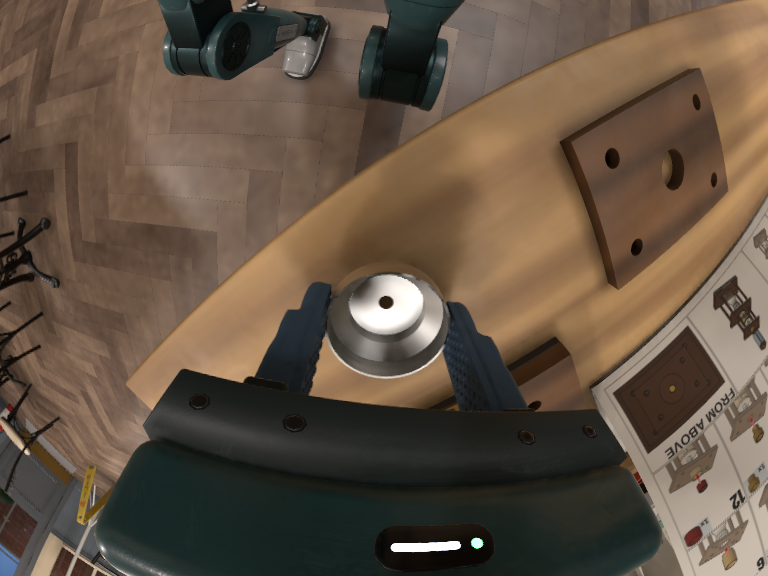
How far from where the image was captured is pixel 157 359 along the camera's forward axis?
18.8 centimetres

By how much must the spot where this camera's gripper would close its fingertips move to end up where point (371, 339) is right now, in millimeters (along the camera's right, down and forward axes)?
(-8, 16, 8)

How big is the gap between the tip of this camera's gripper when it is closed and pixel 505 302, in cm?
7.3

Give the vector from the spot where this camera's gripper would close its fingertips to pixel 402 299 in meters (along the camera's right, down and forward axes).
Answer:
(0.008, -0.005, 0.007)

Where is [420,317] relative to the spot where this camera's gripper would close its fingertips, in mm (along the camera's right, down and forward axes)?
(18, 5, 8)

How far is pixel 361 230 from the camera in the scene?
6.04 inches

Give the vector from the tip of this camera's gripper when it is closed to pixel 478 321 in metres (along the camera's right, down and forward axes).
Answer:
(0.055, 0.009, 0.025)

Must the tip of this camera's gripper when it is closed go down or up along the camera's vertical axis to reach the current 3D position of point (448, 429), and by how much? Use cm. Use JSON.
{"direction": "down", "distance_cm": 1.9}

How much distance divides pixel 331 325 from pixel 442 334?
2.09 inches

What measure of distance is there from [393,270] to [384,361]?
56 millimetres

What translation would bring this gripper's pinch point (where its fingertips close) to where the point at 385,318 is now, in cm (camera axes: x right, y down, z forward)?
(-0.1, 0.5, 1.2)

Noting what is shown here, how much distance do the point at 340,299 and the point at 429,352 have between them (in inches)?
1.99

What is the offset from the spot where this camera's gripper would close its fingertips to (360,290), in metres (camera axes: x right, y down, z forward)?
(-0.013, -0.010, 0.004)

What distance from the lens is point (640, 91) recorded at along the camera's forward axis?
0.116m

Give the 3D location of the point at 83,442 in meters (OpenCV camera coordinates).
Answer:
(-2.560, 1.316, 1.503)

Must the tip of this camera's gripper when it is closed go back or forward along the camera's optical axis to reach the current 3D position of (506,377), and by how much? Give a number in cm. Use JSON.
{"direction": "back", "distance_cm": 5.3}

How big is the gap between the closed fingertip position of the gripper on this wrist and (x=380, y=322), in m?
0.015

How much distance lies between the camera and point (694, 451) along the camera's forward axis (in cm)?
12.8

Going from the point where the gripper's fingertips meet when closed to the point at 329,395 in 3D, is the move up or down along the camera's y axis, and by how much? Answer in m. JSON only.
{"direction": "down", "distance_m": 0.062}

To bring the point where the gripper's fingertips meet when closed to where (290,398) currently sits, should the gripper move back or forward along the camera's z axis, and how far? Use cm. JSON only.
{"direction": "back", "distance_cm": 9.2}
